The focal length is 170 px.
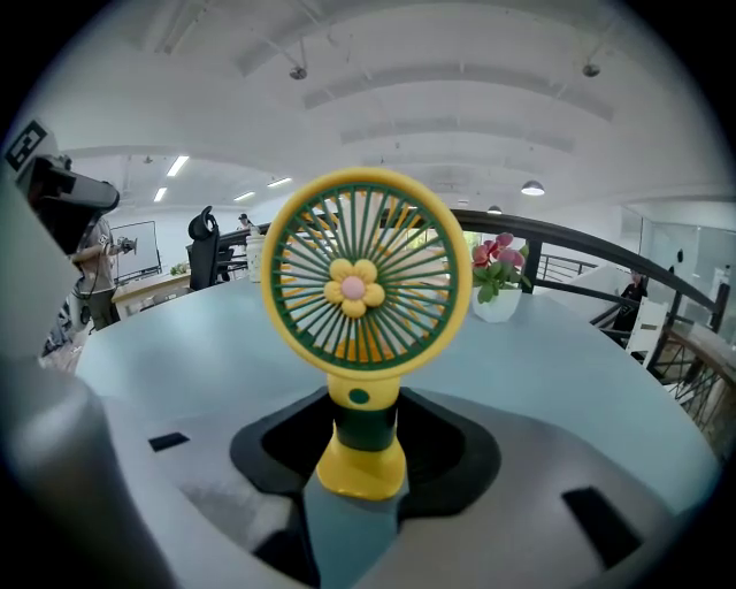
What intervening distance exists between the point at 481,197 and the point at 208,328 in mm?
6893

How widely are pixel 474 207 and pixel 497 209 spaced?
761 mm

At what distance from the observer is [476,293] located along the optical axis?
0.898 ft

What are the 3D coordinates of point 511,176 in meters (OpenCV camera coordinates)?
(4.182, -3.642, 3.564)

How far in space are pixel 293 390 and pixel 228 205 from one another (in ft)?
25.534

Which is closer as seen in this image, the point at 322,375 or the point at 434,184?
the point at 322,375

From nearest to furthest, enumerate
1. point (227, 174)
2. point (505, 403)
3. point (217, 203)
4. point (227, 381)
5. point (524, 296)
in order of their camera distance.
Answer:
point (505, 403), point (227, 381), point (524, 296), point (227, 174), point (217, 203)

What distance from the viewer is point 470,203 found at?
4.862 meters

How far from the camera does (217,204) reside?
448.9 cm

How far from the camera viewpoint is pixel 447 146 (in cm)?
322.4

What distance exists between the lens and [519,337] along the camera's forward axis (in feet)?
0.763

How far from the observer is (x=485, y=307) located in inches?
10.81

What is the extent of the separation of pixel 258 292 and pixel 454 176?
20.620 ft

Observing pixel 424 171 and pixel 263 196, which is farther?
pixel 263 196

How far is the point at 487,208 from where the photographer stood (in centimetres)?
469.4

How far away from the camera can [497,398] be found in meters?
0.135

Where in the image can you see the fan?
[366,276]

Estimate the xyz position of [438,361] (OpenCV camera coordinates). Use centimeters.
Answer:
(8.5, 7.4, 19.6)
